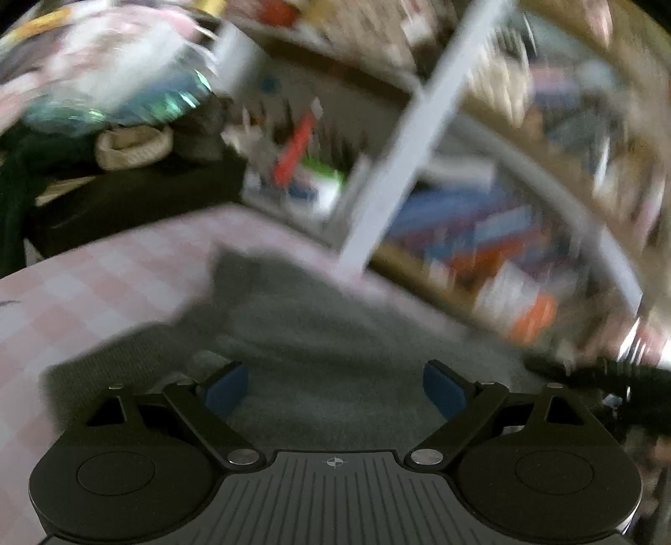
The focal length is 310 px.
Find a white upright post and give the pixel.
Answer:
(399, 159)

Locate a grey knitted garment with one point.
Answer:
[318, 336]

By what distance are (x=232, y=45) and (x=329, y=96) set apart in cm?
26.6

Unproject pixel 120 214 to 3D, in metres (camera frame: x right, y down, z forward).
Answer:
(-0.210, -0.073, 0.247)

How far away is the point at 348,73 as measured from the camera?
1.667 feet

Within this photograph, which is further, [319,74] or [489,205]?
[319,74]

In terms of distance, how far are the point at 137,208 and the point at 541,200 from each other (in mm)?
646

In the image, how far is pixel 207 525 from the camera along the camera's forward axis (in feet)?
0.12

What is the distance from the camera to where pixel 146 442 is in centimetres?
5.7

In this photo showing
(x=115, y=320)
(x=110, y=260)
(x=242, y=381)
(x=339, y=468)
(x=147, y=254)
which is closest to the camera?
(x=339, y=468)

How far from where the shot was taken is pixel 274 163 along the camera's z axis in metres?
0.55

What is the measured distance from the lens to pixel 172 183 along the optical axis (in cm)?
30.2

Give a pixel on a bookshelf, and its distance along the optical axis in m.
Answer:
(503, 234), 0.484 m

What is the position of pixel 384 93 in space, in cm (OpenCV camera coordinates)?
(9.8, -39.7, 54.1)

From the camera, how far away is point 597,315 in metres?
0.48

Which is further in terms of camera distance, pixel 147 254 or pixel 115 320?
pixel 147 254

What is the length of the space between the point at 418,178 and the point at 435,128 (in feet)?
0.41

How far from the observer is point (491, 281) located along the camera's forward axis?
46.0 cm

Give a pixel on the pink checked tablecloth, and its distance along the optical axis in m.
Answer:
[83,276], 0.166 m

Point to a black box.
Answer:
(126, 200)

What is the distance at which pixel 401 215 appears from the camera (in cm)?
50.7

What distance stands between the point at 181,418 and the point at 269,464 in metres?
0.03
